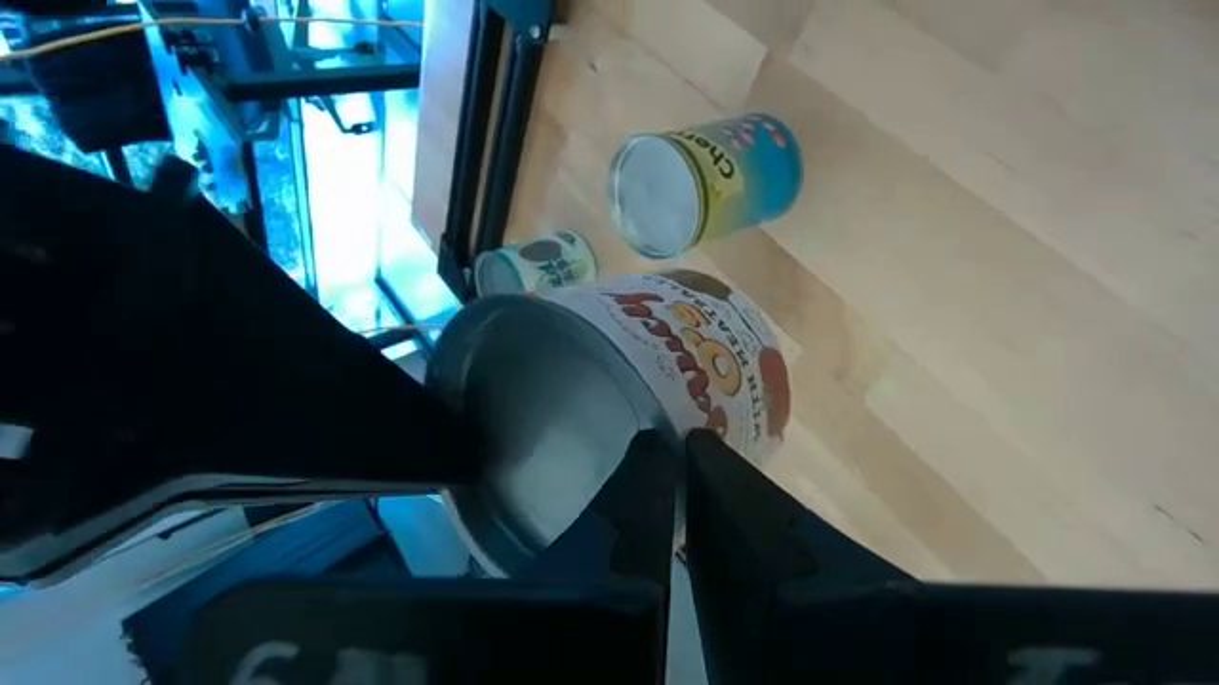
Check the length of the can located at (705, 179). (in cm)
11.7 centimetres
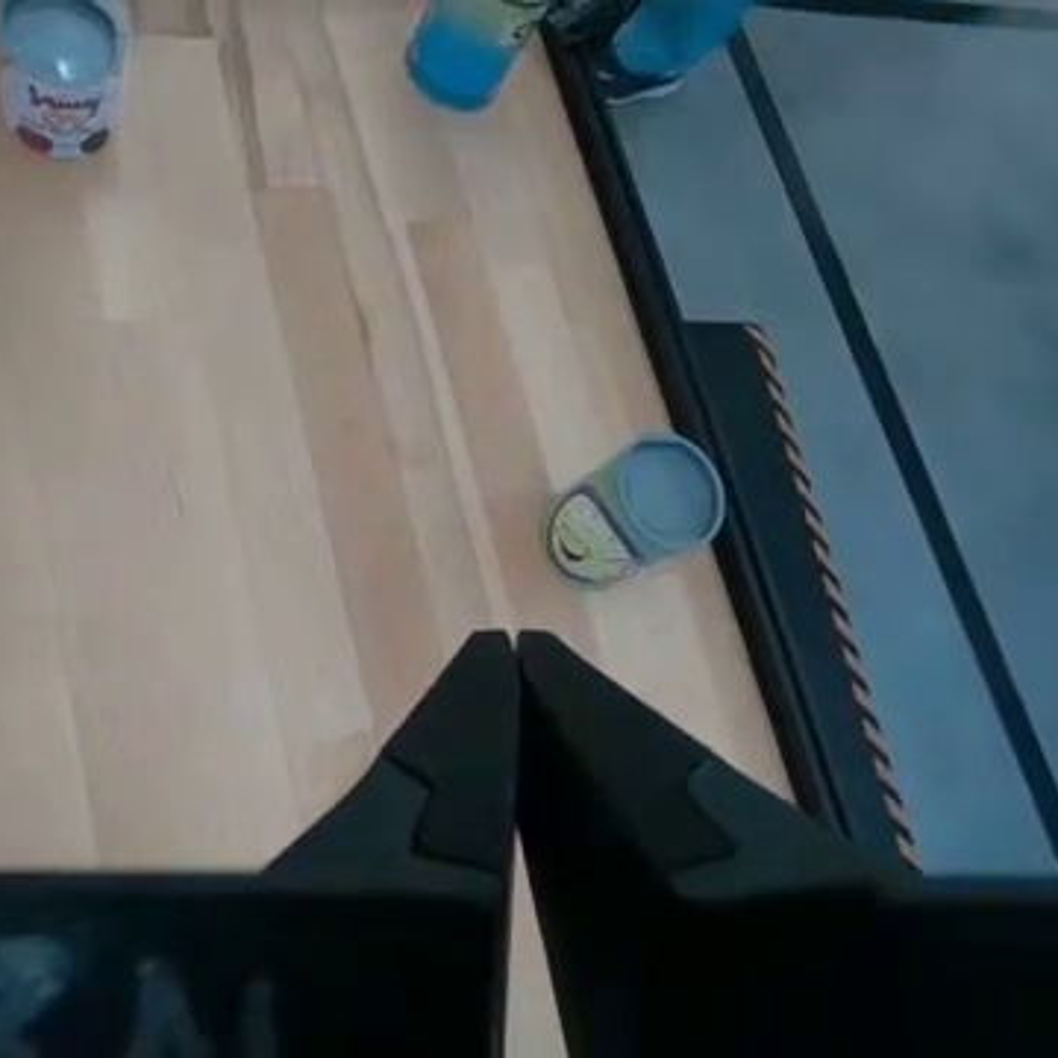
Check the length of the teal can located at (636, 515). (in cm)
9.8 centimetres
